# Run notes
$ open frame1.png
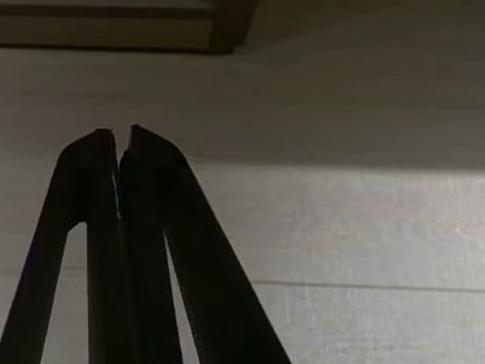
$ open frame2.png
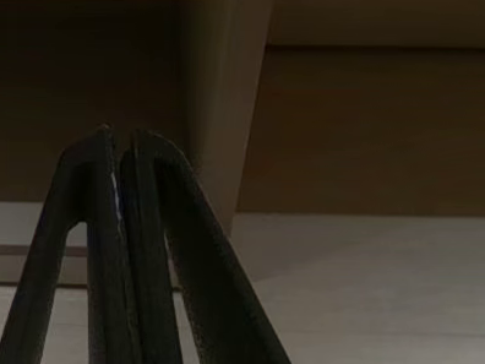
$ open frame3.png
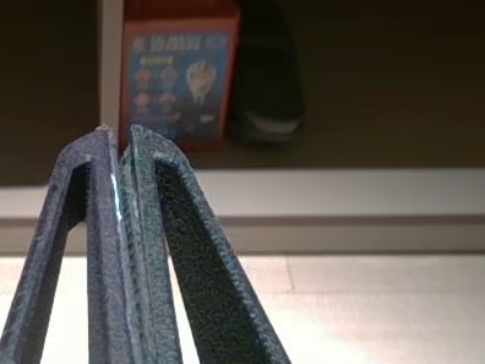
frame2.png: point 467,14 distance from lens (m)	1.399
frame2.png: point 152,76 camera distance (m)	1.188
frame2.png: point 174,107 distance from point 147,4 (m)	0.262
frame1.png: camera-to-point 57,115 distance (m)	0.811
